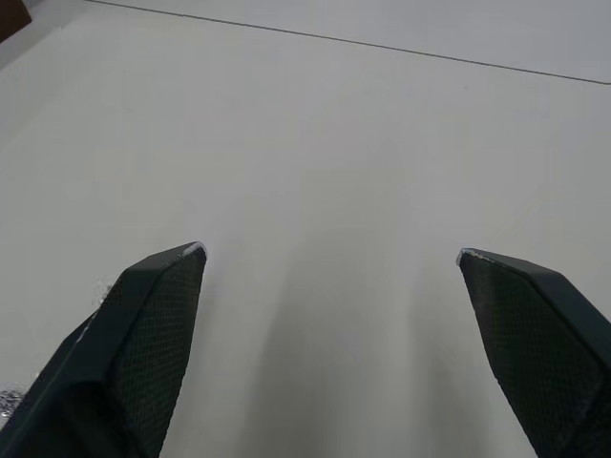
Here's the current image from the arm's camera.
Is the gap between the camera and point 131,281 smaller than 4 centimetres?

no

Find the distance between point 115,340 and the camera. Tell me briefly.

Point 115,340 appears at a camera distance of 5.7 centimetres.

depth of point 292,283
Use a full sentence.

From the look of it, point 292,283 is 13.7 centimetres from the camera.

